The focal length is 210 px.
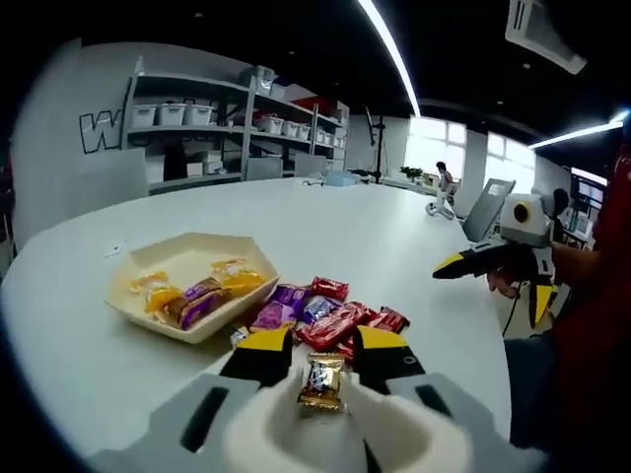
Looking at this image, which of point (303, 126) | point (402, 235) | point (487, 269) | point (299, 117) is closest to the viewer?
point (487, 269)

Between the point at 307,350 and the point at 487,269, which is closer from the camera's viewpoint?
the point at 307,350

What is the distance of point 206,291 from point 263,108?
3.480m

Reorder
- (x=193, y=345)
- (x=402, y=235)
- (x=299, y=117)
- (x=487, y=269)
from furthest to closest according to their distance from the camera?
(x=299, y=117) > (x=402, y=235) > (x=487, y=269) > (x=193, y=345)

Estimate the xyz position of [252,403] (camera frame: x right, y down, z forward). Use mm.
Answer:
(-20, 51, 46)

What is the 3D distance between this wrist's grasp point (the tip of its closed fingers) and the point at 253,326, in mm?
77

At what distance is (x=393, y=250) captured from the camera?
0.387 meters

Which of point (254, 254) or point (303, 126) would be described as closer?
point (254, 254)

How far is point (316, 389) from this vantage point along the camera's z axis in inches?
3.79

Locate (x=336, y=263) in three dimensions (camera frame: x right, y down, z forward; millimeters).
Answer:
(27, 41, 320)

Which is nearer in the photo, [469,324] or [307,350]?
[307,350]

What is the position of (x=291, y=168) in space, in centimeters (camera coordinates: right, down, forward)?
(-49.9, -123.4, 354.5)

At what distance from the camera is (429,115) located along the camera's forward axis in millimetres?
4205

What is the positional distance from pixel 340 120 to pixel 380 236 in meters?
4.549

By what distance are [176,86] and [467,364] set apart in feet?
8.919

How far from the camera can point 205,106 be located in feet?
5.440

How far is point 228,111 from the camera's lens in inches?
96.79

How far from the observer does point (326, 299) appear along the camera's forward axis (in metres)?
0.220

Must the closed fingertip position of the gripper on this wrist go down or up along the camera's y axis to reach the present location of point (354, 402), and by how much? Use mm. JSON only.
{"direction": "down", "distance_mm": 17}

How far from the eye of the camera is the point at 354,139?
5039mm

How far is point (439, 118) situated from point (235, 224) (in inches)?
228.46

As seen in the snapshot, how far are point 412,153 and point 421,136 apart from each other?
55.8 centimetres

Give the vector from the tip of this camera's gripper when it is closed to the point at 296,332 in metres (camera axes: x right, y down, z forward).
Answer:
(-0.017, 0.032, 0.042)

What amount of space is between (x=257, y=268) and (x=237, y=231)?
0.640 ft

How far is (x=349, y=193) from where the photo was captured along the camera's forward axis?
1.050 m

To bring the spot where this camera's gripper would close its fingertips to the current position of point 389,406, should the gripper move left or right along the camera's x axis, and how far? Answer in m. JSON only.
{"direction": "right", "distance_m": 0.024}

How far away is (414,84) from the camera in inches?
121.41
